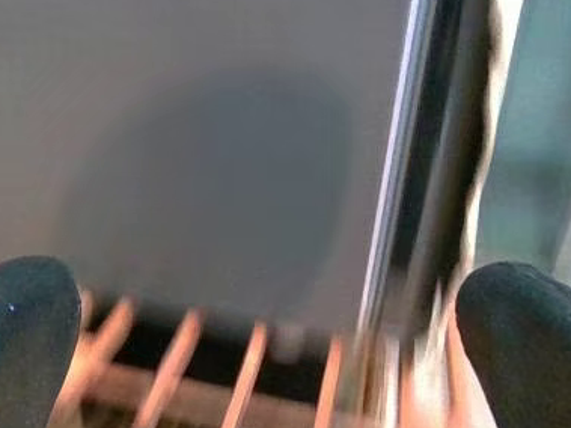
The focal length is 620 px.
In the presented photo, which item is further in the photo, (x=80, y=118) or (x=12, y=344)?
(x=80, y=118)

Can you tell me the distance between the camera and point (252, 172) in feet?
1.109

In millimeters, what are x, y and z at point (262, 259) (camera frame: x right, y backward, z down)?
(-14, -367, 28)

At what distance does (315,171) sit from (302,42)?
68mm

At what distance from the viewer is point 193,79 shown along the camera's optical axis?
1.041 ft

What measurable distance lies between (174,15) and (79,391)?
0.702 feet

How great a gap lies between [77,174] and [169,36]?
106 mm

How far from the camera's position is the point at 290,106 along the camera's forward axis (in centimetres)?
31.6

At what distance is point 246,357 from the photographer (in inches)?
14.83

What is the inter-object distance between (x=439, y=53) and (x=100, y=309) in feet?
0.884

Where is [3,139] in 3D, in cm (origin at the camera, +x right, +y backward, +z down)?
(-17.1, -35.8, -4.5)

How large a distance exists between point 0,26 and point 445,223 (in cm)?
26.3

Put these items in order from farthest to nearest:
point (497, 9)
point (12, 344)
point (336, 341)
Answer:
point (336, 341) → point (497, 9) → point (12, 344)

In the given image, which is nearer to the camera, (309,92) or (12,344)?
(12,344)

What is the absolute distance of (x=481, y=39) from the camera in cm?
28.5

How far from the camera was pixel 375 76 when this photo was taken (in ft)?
0.988

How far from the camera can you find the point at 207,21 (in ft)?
0.990

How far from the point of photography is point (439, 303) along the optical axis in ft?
1.178

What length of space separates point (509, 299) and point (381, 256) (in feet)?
0.864

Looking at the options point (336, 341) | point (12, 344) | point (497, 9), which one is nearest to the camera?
point (12, 344)

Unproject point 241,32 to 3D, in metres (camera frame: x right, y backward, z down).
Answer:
(-0.022, -0.301, -0.089)

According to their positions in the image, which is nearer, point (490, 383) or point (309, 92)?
point (490, 383)

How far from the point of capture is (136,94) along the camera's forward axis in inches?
12.90
